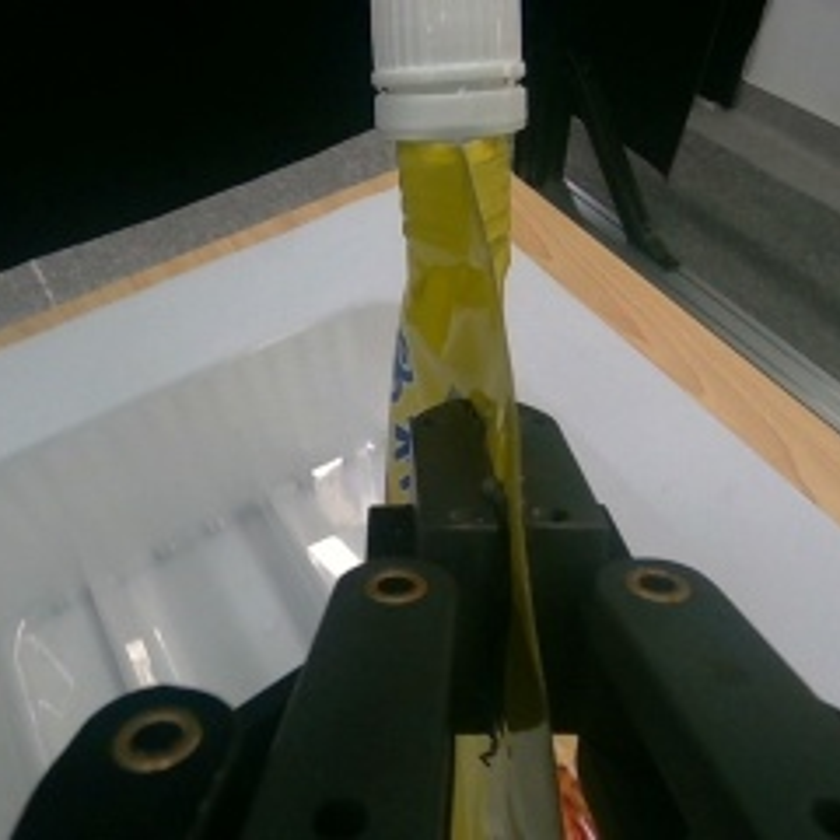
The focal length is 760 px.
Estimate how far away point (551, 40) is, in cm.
136.4
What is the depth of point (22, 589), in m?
0.33
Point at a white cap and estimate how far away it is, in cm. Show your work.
Pixel: (446, 43)
Edge pixels: (376, 70), (523, 70)
Size in the image = 523 − 376 = 147 px
True size ≈ 1.9 cm
Depth = focal length × true size ÷ size in the image = 760 × 1.9 ÷ 147 = 9.8 cm
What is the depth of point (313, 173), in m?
1.53
